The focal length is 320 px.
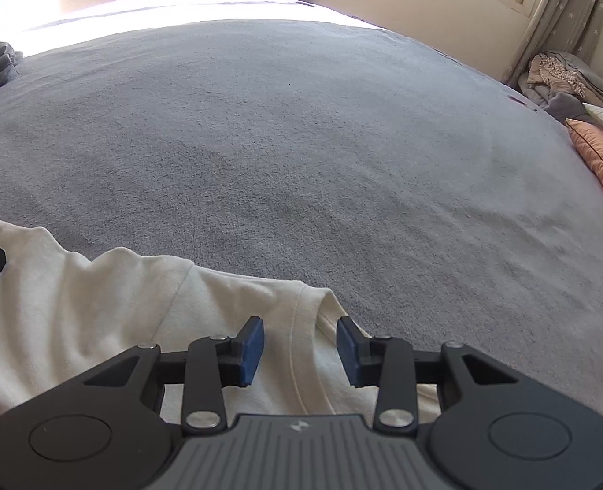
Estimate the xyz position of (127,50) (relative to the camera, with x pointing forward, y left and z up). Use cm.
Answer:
(43.4, 30.0, 33.6)

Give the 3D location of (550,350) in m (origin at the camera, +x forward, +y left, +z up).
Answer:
(0.198, -0.201, -0.085)

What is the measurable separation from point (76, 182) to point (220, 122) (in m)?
0.150

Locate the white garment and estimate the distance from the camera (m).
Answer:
(98, 298), 0.152 m

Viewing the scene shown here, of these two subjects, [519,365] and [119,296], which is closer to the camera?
[119,296]

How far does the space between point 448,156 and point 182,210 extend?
0.317 meters

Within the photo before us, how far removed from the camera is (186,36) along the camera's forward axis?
51.5 cm

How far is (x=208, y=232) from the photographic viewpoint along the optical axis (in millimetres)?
207

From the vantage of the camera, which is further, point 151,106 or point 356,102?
point 356,102

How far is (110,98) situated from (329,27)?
2.440 feet

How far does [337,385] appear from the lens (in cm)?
15.4

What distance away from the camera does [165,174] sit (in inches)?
9.24

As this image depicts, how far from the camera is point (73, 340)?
0.133 metres

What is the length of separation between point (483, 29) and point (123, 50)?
6.891 feet

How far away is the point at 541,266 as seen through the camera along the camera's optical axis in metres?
0.266

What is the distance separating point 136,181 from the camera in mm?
223

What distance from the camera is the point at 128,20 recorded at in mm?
602

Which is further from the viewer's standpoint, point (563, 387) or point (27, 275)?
point (563, 387)
